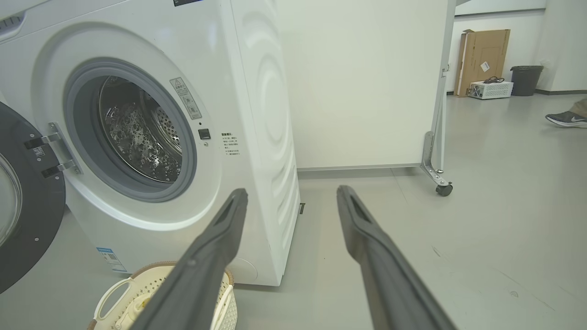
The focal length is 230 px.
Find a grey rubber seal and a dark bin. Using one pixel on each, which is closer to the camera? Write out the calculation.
Grey rubber seal: at (135, 186), depth ≈ 58.2 cm
Dark bin: at (526, 74), depth ≈ 234.6 cm
Comparison: 58.2 < 234.6
Closer to the camera: grey rubber seal
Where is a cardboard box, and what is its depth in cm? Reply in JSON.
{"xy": [484, 44], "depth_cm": 246.2}
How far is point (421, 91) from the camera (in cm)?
95.3
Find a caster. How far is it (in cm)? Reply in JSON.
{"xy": [443, 190], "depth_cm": 94.1}
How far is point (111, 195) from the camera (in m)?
0.592
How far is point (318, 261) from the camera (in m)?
0.719
